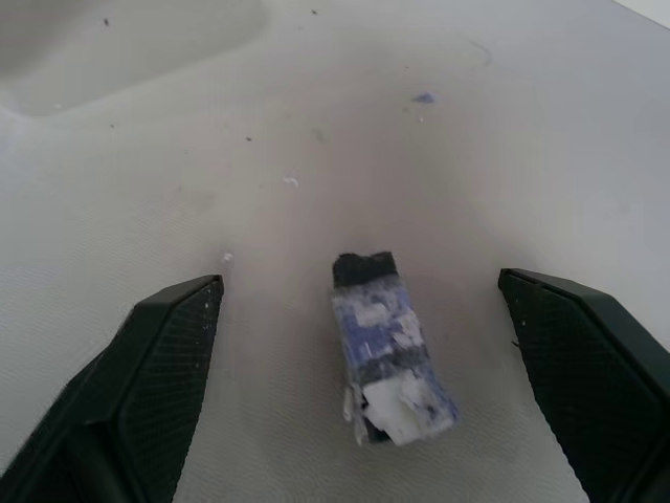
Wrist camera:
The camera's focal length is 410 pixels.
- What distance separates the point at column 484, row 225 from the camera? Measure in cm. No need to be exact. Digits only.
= 11
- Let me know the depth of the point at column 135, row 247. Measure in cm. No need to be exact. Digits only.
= 11
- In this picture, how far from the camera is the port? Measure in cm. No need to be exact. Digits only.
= not found
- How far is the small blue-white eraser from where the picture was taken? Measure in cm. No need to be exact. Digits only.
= 8
